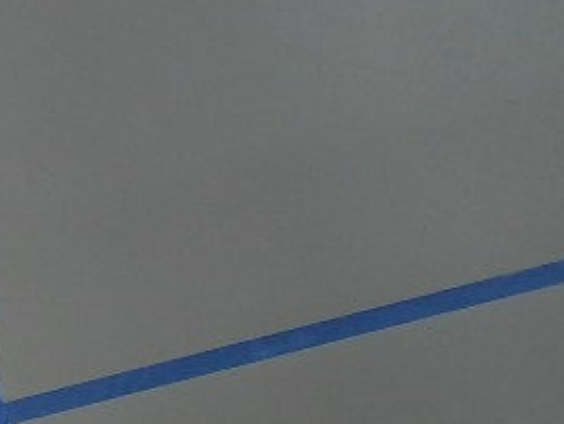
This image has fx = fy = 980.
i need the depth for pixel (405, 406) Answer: It's about 432 mm away.
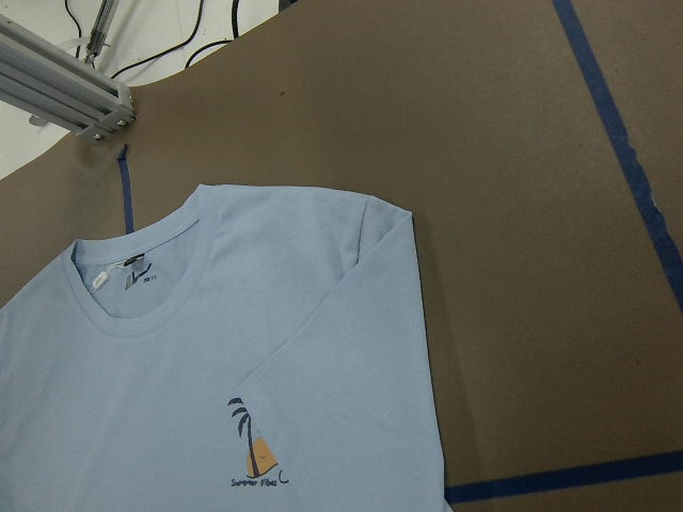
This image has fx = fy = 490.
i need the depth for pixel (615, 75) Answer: It's about 303 mm away.
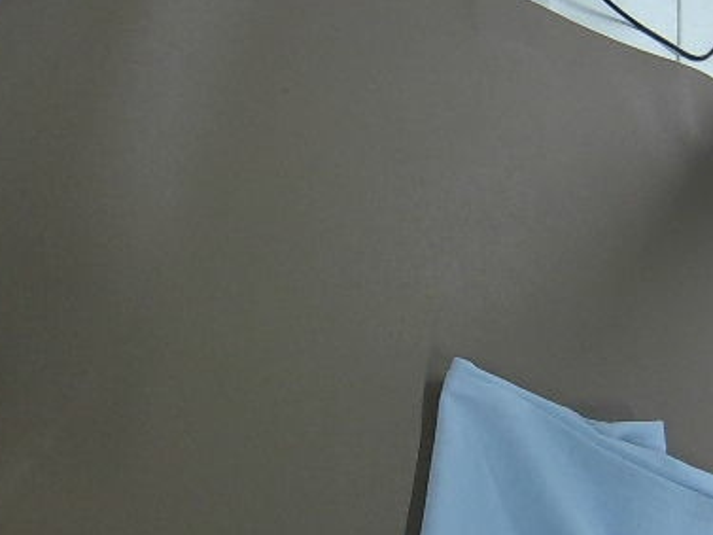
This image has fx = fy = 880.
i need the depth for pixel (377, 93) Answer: It's about 402 mm away.
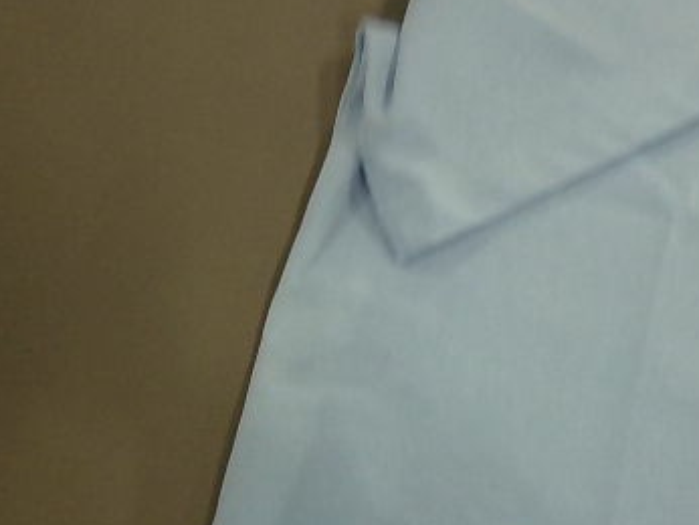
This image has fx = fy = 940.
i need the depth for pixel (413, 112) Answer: It's about 340 mm away.
